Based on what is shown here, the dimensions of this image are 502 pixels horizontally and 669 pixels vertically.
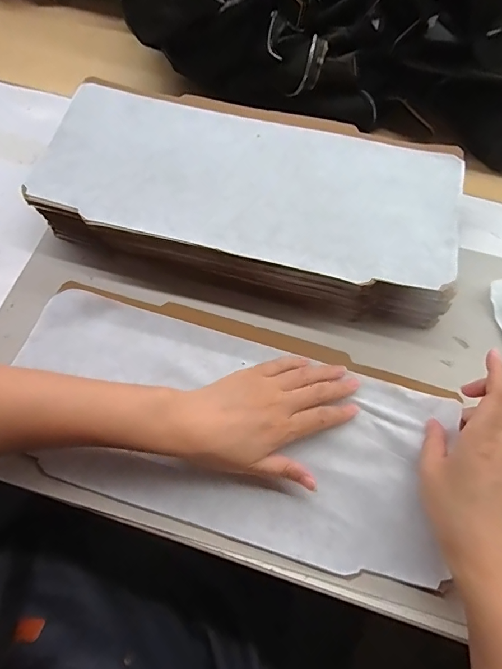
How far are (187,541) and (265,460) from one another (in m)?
0.094

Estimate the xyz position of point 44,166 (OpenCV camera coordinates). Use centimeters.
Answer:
(-21.9, -17.8, 43.9)

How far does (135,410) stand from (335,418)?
17.5cm

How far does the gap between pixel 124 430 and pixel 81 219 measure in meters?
0.224

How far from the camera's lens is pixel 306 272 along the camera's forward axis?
1.282 feet

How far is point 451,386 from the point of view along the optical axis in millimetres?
403

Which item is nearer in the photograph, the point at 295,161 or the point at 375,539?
the point at 375,539

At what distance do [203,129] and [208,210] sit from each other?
0.101 m

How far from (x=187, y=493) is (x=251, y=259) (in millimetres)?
220

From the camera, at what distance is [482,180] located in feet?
1.629

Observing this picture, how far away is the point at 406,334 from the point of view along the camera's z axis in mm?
429

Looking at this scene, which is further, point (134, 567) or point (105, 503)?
point (134, 567)

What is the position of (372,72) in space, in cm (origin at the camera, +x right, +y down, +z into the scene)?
(14.3, -30.8, 48.6)

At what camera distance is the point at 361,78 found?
490 millimetres

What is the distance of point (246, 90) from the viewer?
0.528m

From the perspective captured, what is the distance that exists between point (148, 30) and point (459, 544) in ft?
2.047

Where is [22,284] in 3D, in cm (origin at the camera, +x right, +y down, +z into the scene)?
(-24.2, -5.3, 43.9)

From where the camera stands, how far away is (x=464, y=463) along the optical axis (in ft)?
1.030

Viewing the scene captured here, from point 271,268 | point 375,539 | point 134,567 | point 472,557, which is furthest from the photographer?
point 134,567

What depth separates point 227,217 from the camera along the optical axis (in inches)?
16.26

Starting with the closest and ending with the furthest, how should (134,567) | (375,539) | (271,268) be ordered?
1. (375,539)
2. (271,268)
3. (134,567)

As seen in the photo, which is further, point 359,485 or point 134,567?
point 134,567

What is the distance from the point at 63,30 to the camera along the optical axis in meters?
0.580
